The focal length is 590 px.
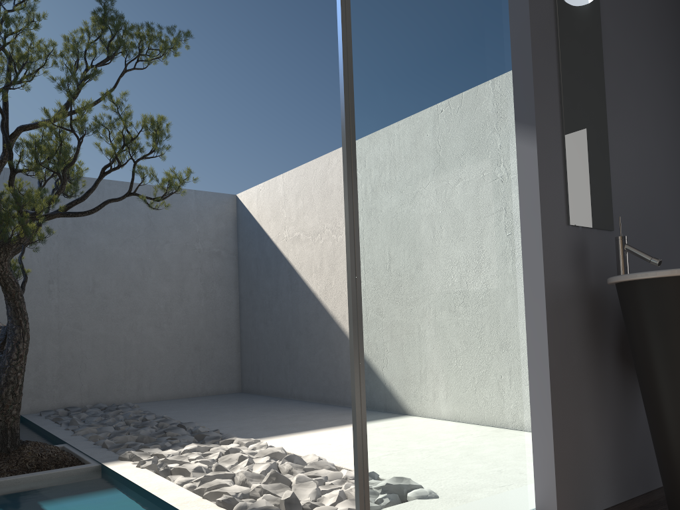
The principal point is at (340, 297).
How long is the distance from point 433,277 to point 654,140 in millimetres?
1688

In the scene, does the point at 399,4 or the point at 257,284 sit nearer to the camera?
the point at 399,4

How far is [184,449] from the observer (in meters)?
3.98

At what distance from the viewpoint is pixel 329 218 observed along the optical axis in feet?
21.1

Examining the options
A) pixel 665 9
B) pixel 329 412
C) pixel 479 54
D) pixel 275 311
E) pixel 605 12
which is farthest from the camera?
pixel 275 311

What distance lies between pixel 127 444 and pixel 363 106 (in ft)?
11.0

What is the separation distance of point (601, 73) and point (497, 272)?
1.15 m

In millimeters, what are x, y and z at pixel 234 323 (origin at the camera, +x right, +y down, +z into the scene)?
(-1459, 360, 8089)

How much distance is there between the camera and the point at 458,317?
2.21 metres

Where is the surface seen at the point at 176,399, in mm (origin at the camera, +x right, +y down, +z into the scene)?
(-2078, 1298, 7488)

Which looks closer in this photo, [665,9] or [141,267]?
[665,9]

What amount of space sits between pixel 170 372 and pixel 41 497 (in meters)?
4.34

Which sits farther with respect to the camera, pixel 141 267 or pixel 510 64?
pixel 141 267

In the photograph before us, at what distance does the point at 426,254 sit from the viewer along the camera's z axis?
7.00 ft

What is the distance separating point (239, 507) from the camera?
2700 mm

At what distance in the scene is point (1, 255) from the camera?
3875mm

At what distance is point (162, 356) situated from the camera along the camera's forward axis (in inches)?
294

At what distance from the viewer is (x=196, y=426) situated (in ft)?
16.6

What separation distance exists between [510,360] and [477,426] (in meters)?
0.33

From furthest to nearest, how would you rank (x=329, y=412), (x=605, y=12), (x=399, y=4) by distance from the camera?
(x=329, y=412), (x=605, y=12), (x=399, y=4)

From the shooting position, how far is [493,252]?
236cm

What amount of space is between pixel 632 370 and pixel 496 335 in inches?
33.4

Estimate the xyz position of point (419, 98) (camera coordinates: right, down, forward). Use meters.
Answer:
(0.29, -0.73, 2.16)
